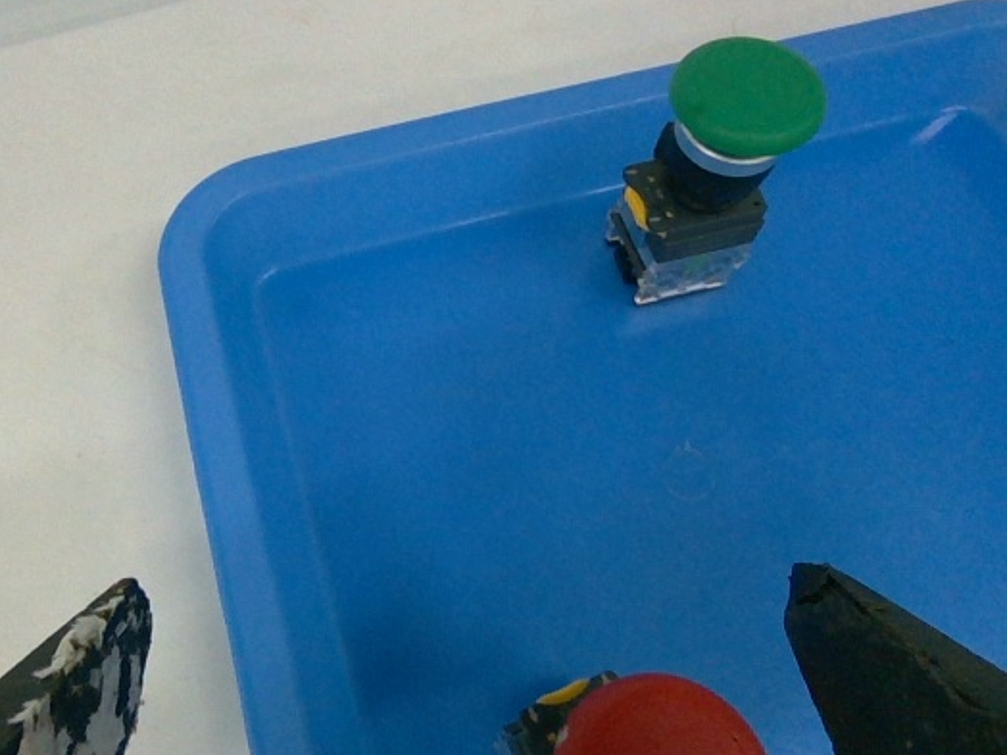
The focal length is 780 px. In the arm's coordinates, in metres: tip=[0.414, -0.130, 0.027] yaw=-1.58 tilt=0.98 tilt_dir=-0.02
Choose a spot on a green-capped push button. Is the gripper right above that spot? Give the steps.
Green-capped push button: at (719, 162)
Going straight down, the gripper lands at: (451, 705)
Offset right in the image: about 0.071 m
Offset up in the image: about 0.121 m
Image right, in the arm's axes = (cos(yaw), sin(yaw)) = (cos(-1.58), sin(-1.58)) = (-0.009, -1.000)
Image up, in the arm's axes = (-sin(yaw), cos(yaw)) = (1.000, -0.009)
Move = offset right * image right + offset up * image up = 0.071 * (-0.009, -1.000) + 0.121 * (1.000, -0.009) = (0.120, -0.072) m
Target = tip + move = (0.414, -0.130) + (0.120, -0.072) = (0.534, -0.202) m
Length of the move = sqrt(0.120^2 + (-0.072)^2) = 0.140 m
Lined up (within 0.02 m)? 0.140 >= 0.02, so no
